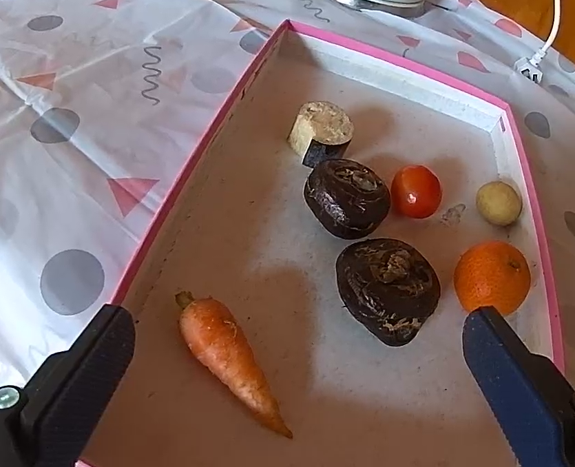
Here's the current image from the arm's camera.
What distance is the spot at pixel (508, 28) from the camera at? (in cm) Approximately 42.1 cm.
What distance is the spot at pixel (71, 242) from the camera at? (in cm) Approximately 17.4 cm.
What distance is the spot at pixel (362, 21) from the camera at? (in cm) Approximately 35.6 cm.
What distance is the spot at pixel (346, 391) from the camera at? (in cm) Approximately 16.3 cm.
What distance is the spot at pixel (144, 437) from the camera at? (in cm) Approximately 13.5 cm.
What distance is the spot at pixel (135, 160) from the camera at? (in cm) Approximately 20.9 cm.
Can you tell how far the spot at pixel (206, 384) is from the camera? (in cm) Depth: 15.3 cm.
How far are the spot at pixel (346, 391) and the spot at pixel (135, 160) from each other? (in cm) Close to 15.2 cm.
